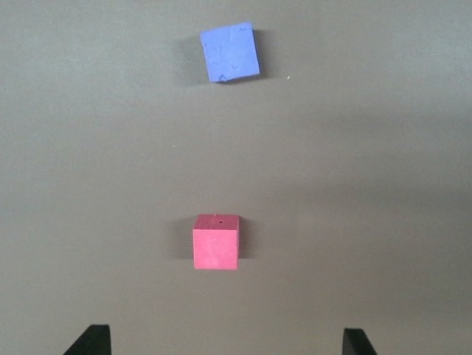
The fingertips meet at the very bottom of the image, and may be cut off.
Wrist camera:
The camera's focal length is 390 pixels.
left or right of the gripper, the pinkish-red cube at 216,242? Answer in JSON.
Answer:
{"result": "left"}
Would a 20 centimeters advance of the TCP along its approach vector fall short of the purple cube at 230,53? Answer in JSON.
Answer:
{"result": true}
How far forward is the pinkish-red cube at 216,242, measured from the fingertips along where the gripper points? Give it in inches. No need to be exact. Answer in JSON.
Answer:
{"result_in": 15}
